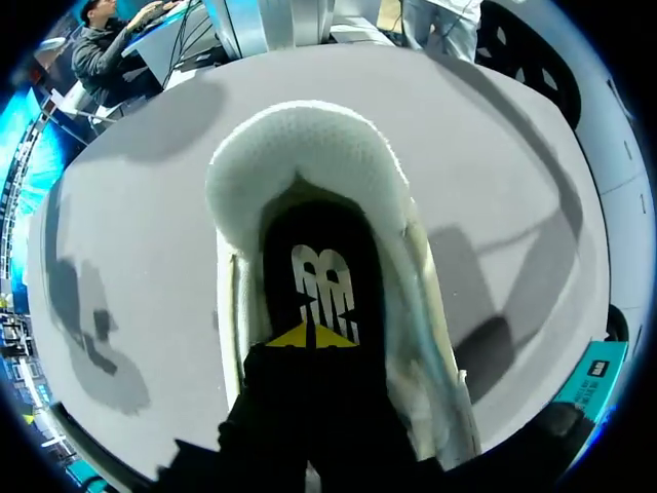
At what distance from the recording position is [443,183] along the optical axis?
0.538 feet

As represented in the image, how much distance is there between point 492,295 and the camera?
0.149 metres

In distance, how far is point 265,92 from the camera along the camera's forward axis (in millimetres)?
179

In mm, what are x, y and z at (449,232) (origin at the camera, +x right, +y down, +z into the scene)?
(105, -11, 157)

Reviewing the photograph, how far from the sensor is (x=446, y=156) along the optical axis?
0.169 metres

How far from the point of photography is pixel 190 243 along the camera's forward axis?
15.4 cm

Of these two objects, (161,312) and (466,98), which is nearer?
(161,312)

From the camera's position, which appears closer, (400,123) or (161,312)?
(161,312)

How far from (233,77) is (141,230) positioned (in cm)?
20.0

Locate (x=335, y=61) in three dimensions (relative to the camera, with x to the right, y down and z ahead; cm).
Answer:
(1.7, -22.0, 18.9)

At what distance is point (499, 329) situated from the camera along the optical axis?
5.66 inches

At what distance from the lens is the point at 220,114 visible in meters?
0.175

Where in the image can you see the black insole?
(309,235)

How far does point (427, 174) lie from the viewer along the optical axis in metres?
0.165

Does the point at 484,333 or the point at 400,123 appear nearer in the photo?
the point at 484,333

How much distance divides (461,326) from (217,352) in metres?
0.199

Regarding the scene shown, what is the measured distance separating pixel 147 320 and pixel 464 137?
0.364 metres

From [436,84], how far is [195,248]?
0.321 m
